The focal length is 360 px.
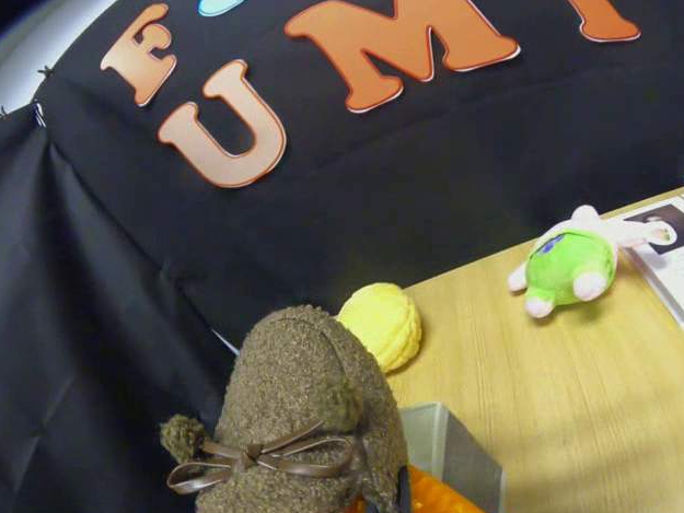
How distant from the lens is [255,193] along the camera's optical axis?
807 mm

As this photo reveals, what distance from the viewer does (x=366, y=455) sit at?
4.30 inches

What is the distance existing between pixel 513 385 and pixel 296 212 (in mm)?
607

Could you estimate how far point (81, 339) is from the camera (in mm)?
703

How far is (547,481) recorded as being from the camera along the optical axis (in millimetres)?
242

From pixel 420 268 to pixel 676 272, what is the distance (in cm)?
53.8

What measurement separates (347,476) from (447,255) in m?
0.695

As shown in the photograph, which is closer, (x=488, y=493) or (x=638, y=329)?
(x=488, y=493)

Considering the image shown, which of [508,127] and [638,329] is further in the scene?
[508,127]

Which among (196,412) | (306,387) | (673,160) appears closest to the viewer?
(306,387)

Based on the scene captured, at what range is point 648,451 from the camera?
0.196 metres

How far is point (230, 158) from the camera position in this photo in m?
0.777

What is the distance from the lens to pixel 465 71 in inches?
21.60

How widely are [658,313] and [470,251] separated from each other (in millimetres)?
442

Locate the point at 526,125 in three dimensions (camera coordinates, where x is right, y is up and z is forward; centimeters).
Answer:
(32.4, 29.8, 56.6)

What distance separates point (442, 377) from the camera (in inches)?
18.23

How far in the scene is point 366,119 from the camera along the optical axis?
0.654 meters

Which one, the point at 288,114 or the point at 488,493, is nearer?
the point at 488,493

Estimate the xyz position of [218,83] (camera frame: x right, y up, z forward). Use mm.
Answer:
(-285, 455, 684)

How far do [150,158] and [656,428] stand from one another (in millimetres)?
1141

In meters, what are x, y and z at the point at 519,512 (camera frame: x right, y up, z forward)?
(0.168, -0.281, 0.230)

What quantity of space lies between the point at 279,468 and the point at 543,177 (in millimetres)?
698

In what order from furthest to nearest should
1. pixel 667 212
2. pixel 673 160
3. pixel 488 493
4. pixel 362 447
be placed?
pixel 673 160 > pixel 667 212 > pixel 488 493 > pixel 362 447
